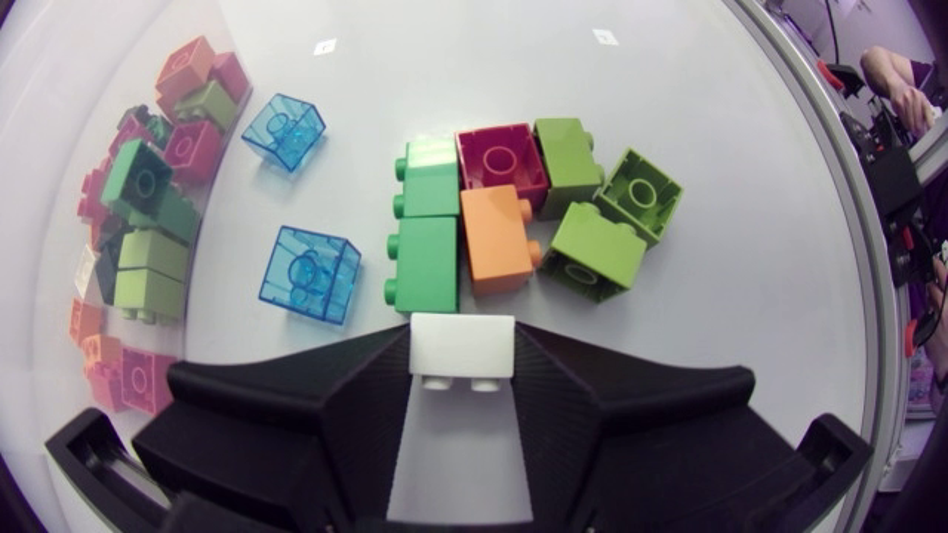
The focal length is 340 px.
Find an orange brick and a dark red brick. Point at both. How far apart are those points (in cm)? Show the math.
Orange brick: pixel (496, 236), depth ~ 10.8 cm
Dark red brick: pixel (501, 156), depth ~ 13.3 cm
Difference across the image ~ 3.3 cm
Depth difference = 13.3 - 10.8 = 2.5 cm
Straight-line distance = sqrt(difference across the image**2 + depth difference**2) = sqrt(3.3**2 + 2.5**2) = 4.1 cm
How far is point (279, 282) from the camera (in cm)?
11.5
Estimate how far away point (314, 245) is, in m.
0.122
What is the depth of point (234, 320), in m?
0.131
